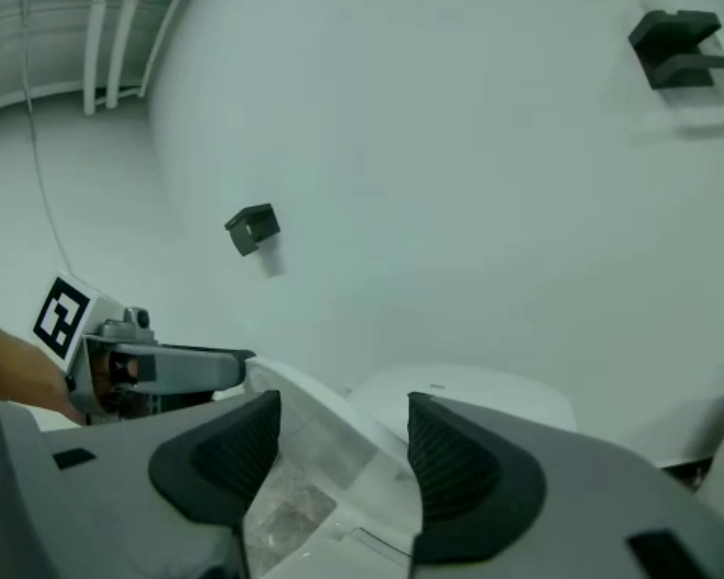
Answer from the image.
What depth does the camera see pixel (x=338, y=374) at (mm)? about 838 mm
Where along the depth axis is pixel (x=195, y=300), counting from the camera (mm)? about 1402 mm
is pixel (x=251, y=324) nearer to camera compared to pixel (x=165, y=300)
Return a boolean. true
